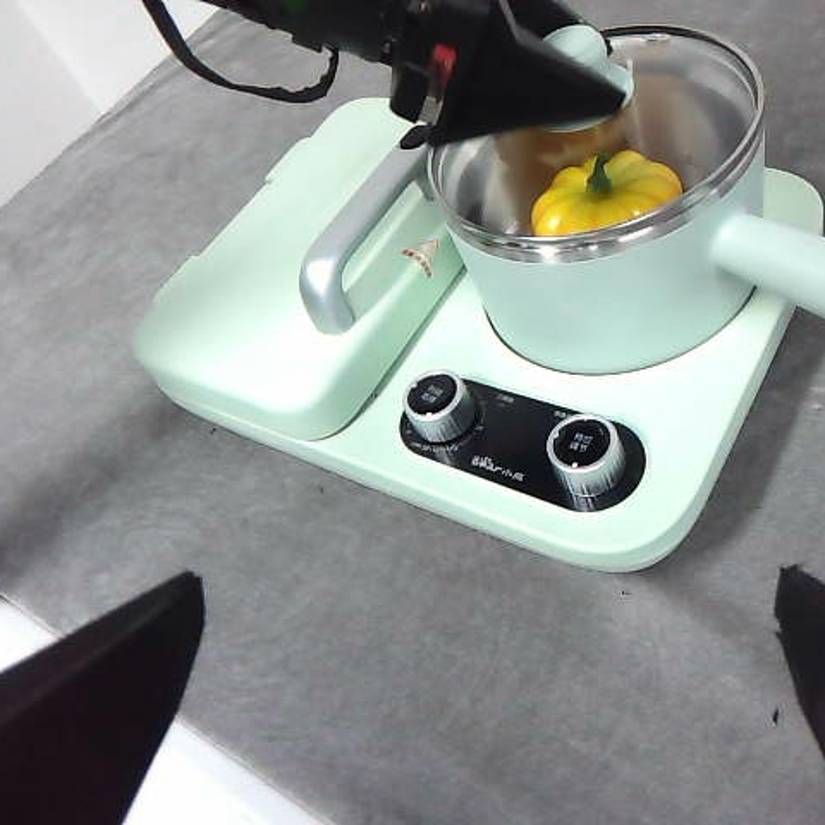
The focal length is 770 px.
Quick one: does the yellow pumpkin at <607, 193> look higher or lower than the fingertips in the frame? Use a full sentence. In the frame, the yellow pumpkin at <607, 193> appears higher than the fingertips.
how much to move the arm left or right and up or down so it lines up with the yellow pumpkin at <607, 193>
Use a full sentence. Lining up the fingers on the yellow pumpkin at <607, 193> means moving them 6.0 cm right and 3.3 cm up.
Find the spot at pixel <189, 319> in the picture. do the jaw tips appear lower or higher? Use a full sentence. In the picture, the jaw tips appear lower than the spot at pixel <189, 319>.
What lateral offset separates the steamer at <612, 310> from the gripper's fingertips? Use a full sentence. Taken left-right from the claw, the steamer at <612, 310> is located 5.6 cm right.
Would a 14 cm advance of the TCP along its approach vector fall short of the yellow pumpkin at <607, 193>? Yes.
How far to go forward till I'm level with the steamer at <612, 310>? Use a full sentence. Along where the gripper points, the separation between its tips and the steamer at <612, 310> is 23.8 cm.
